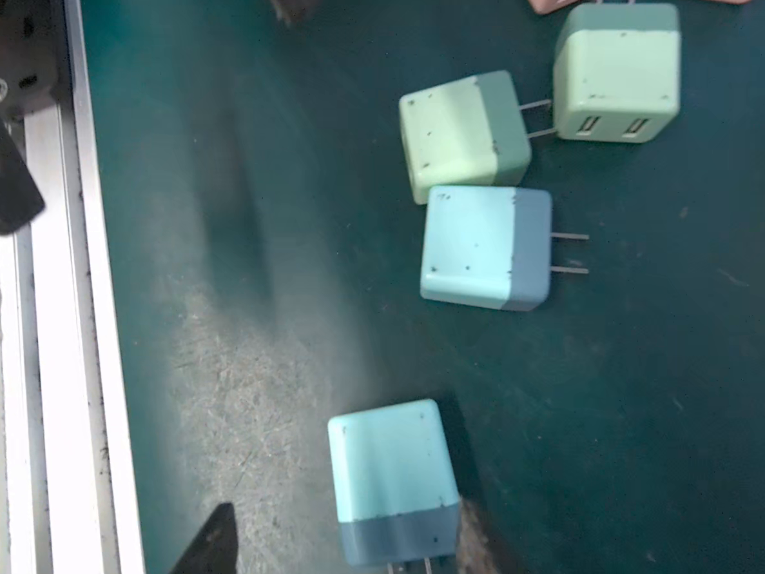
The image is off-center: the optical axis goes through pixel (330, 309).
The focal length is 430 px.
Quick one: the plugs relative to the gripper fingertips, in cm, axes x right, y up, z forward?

[5.0, 6.6, 6.8]

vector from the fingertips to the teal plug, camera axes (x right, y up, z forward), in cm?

[1.4, -1.0, 5.4]

